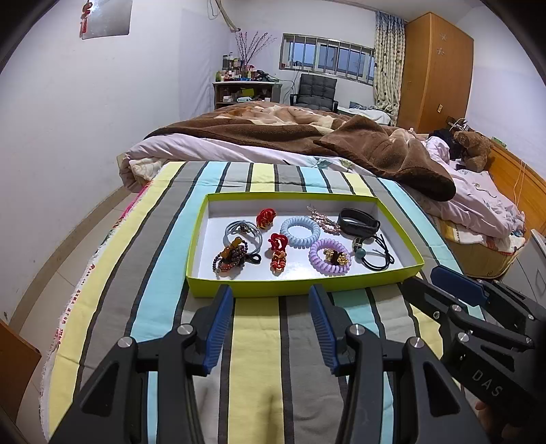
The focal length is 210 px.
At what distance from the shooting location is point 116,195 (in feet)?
3.726

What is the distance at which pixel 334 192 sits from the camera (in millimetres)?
380

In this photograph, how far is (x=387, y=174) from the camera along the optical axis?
1.793 ft

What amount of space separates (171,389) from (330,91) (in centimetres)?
269.5

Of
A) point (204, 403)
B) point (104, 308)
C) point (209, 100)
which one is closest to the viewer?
point (204, 403)

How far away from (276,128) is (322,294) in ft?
2.542

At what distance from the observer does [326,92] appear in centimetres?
198.6

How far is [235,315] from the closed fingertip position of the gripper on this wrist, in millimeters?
80

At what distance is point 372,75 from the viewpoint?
5.997ft

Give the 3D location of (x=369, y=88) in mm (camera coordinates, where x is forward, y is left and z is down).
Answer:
(1902, -1231, -1812)

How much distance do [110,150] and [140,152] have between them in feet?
2.439

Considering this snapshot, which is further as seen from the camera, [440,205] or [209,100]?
[209,100]

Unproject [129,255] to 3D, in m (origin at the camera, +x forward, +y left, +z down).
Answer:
(0.228, 0.183, 0.026)

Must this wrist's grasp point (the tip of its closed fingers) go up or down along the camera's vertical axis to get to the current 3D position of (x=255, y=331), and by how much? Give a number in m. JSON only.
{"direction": "down", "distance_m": 0.054}

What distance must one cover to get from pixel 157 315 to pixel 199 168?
1.065 feet

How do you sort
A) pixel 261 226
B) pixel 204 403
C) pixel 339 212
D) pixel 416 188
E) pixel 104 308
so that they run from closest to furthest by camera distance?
1. pixel 204 403
2. pixel 104 308
3. pixel 261 226
4. pixel 339 212
5. pixel 416 188

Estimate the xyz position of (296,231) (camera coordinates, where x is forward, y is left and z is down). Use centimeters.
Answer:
(28.5, -3.6, -0.5)

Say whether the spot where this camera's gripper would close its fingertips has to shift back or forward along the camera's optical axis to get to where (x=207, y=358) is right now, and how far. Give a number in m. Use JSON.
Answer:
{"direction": "back", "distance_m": 0.063}

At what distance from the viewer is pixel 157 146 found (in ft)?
1.893

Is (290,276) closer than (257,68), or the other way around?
(290,276)

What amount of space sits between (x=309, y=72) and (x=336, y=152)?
2244 mm

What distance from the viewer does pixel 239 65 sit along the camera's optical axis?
6.519ft

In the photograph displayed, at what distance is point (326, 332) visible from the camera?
0.262ft

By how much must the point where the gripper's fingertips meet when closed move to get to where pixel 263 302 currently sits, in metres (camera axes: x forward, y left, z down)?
(0.073, 0.006, 0.033)

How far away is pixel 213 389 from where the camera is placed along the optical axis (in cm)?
13.5

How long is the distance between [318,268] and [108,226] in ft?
4.229
